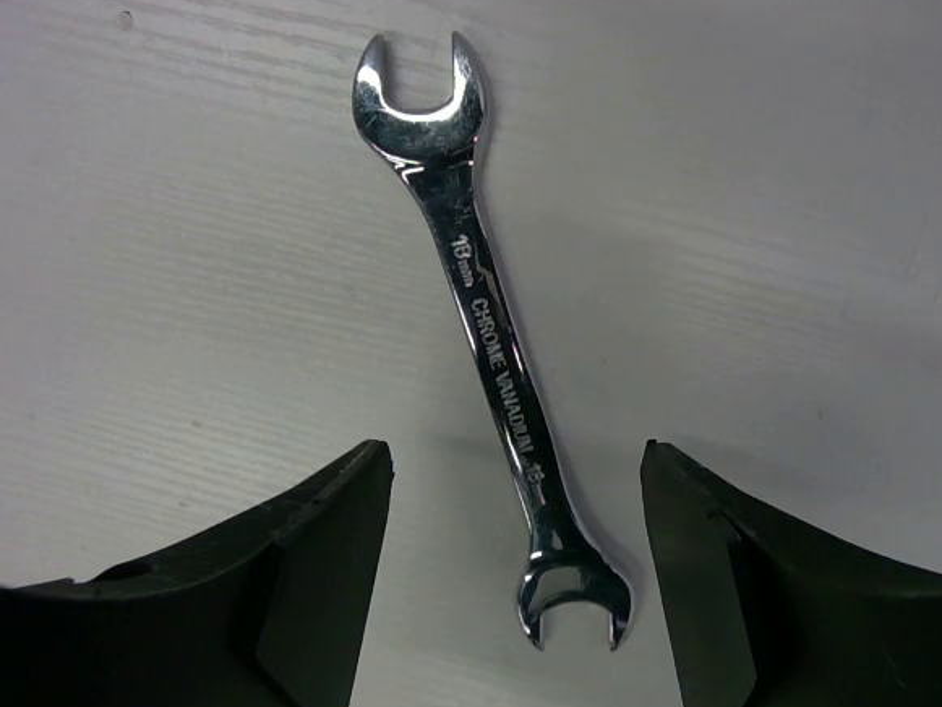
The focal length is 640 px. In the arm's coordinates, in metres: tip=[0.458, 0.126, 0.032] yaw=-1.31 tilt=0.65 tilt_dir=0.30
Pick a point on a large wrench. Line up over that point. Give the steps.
Large wrench: at (430, 148)
Going straight down, the gripper lands at: (517, 428)
Gap right in the image ≈ -0.020 m
Gap up in the image ≈ 0.071 m
Image right, in the arm's axes = (cos(yaw), sin(yaw)) = (cos(-1.31), sin(-1.31)) = (0.258, -0.966)
Image up, in the arm's axes = (-sin(yaw), cos(yaw)) = (0.966, 0.258)
Move = gap right · image right + gap up · image up = -0.020 · (0.258, -0.966) + 0.071 · (0.966, 0.258) = (0.063, 0.038) m
New position = tip + move = (0.458, 0.126) + (0.063, 0.038) = (0.521, 0.164) m
Length of the move = √(0.063² + 0.038²) = 0.074 m
Already lined up (within 0.02 m)? 0.074 ≥ 0.02, so no
